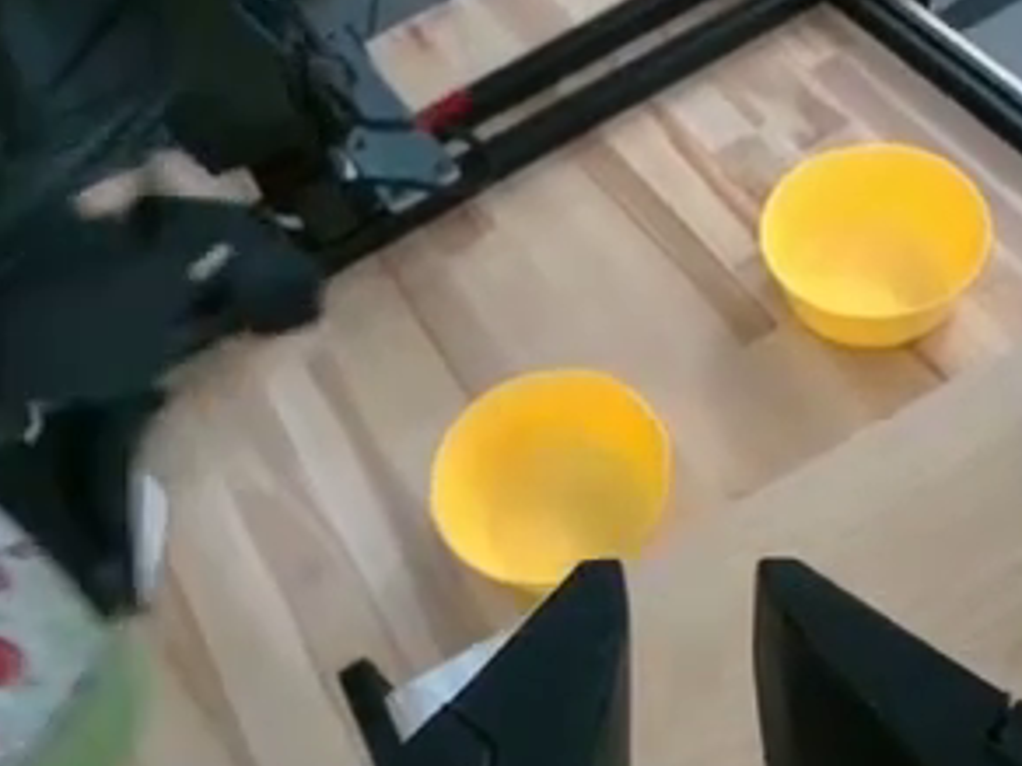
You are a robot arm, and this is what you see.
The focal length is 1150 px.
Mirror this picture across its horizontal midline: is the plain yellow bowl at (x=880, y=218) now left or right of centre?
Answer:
right
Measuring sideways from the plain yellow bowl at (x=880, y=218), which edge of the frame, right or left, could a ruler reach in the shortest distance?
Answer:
right
